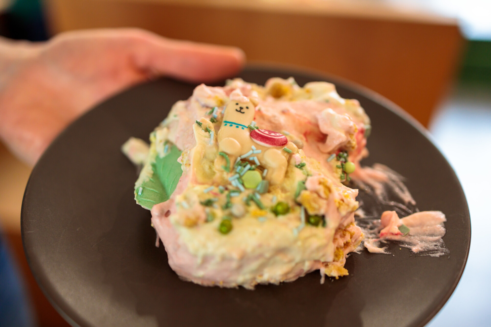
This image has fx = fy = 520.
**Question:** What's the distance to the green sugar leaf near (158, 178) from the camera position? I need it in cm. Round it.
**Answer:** 24 cm.

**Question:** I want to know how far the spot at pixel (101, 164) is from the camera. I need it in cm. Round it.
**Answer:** 26 cm.

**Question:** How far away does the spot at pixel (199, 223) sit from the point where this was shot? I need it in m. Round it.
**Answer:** 0.21 m.

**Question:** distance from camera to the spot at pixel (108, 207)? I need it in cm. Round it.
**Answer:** 24 cm.

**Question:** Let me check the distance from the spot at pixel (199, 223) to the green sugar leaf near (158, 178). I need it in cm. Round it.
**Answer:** 5 cm.

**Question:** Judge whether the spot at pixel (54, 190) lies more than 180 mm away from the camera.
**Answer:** Yes.

